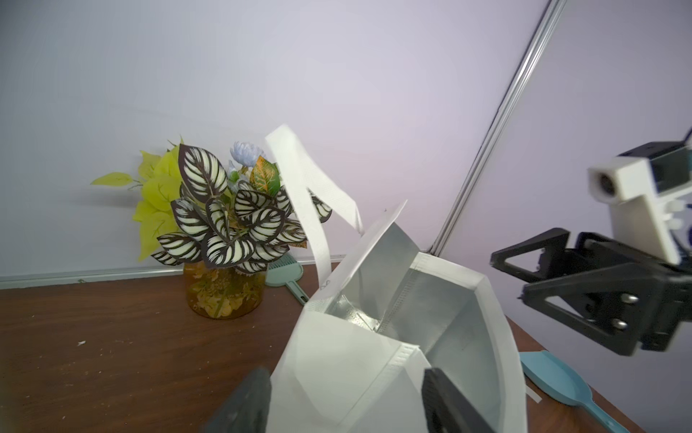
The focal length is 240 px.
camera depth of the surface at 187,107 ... 425 mm
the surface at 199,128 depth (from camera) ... 447 mm
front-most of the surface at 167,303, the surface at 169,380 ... the surface at 169,380
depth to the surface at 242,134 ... 483 mm
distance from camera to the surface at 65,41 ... 333 mm
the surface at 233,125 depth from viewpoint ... 469 mm
